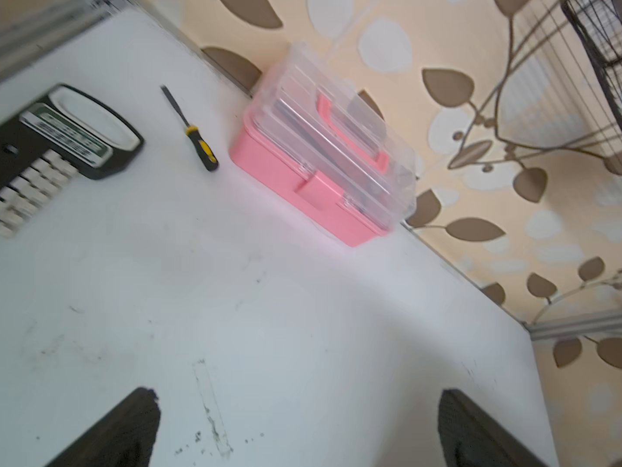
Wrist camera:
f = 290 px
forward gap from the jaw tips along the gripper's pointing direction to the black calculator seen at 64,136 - 236 millimeters
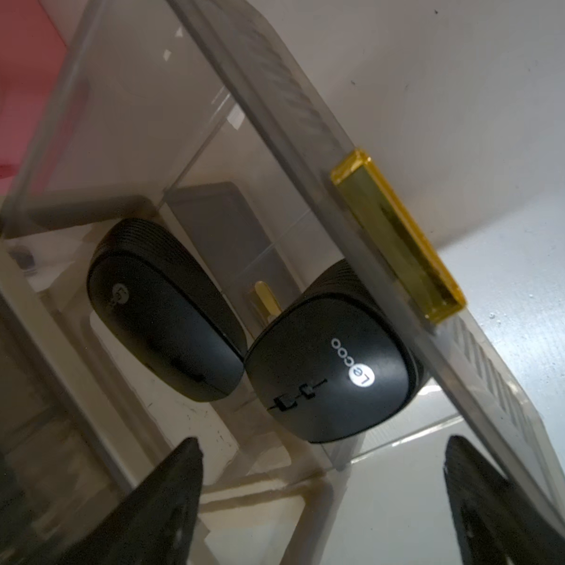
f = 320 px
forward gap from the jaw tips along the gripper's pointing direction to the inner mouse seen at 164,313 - 61 millimeters
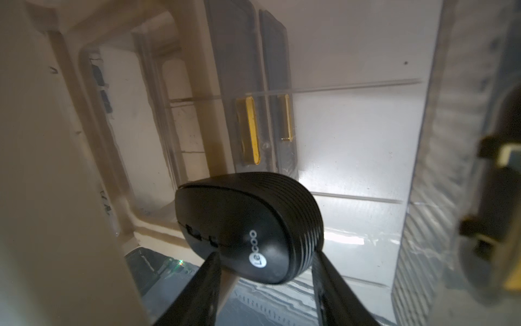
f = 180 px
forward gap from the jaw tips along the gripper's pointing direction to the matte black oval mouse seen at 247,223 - 18 millimeters
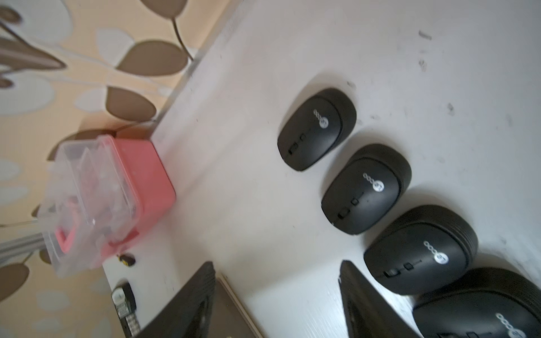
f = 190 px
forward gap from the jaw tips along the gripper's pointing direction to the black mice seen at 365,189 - 91 millimeters
